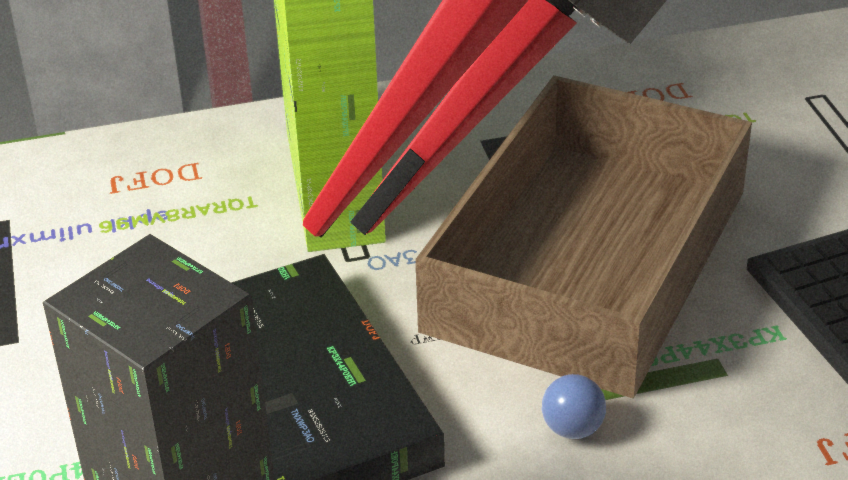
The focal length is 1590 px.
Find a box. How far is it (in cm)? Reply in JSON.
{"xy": [334, 383], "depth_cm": 98.9}
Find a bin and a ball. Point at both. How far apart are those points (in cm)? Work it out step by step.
Bin: pixel (584, 233), depth ≈ 114.2 cm
Ball: pixel (573, 406), depth ≈ 96.3 cm
Difference in the image plane ≈ 10.8 cm
Depth difference = 114.2 - 96.3 = 17.9 cm
Distance = √(difference in the image plane² + depth difference²) = √(10.8² + 17.9²) = 20.9 cm
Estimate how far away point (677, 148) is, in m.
1.175
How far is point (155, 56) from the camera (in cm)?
267.7
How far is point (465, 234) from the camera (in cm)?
108.9
